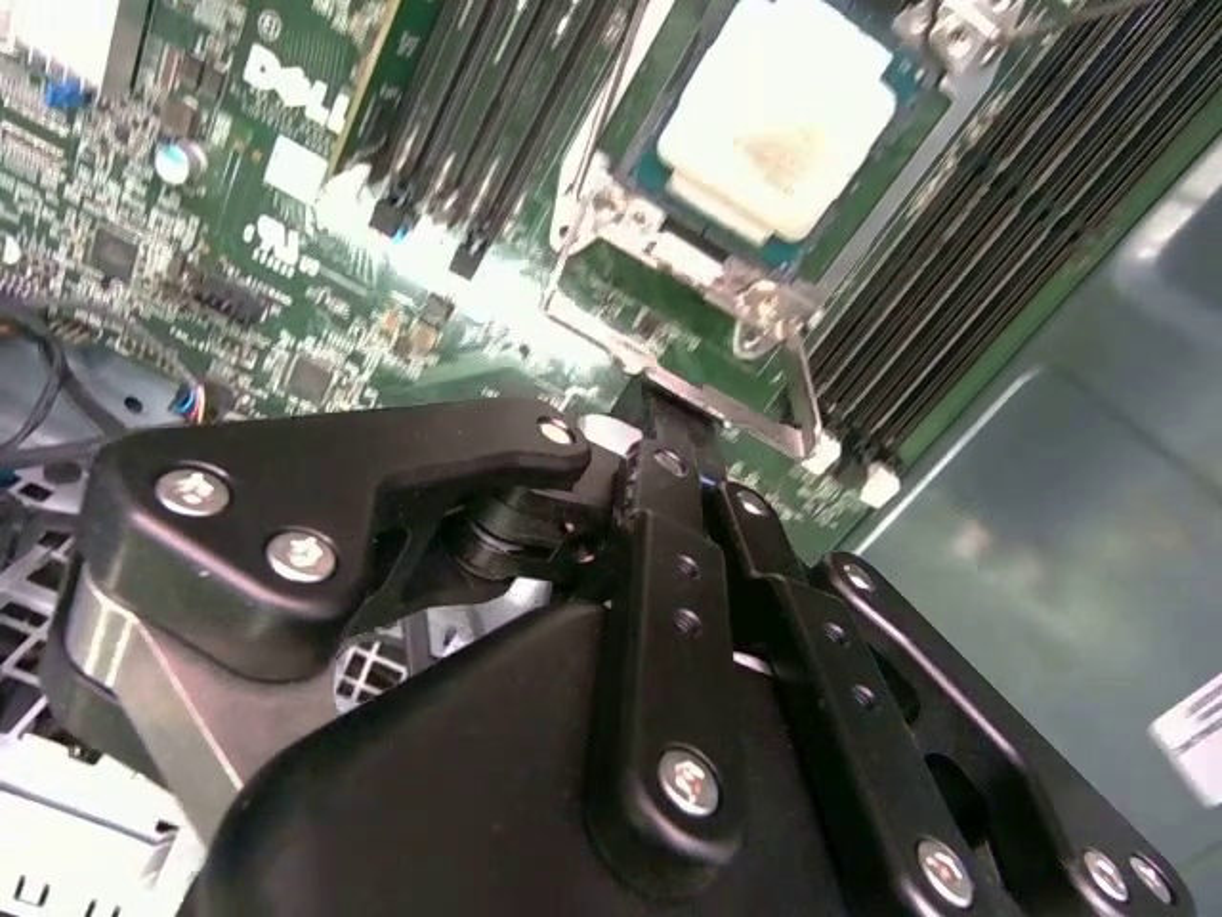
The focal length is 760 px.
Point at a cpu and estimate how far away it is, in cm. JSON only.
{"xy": [783, 115], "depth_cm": 17.3}
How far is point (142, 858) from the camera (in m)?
0.20
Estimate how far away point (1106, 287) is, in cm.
19.0
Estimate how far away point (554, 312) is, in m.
0.21
